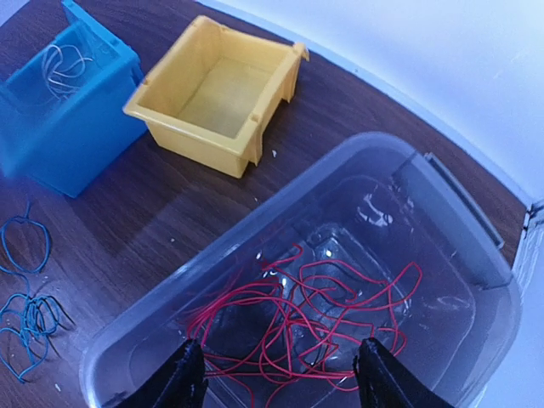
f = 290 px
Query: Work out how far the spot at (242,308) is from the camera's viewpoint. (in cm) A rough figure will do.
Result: Around 25 centimetres.
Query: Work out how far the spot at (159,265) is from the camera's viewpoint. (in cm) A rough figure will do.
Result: Around 26 centimetres.
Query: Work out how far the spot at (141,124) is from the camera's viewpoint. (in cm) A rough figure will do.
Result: Around 28 centimetres.
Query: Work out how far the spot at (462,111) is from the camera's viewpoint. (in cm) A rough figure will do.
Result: Around 32 centimetres.
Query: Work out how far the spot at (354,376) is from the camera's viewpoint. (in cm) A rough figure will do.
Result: Around 23 centimetres.
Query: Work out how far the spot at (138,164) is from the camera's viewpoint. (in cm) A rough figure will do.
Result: Around 29 centimetres.
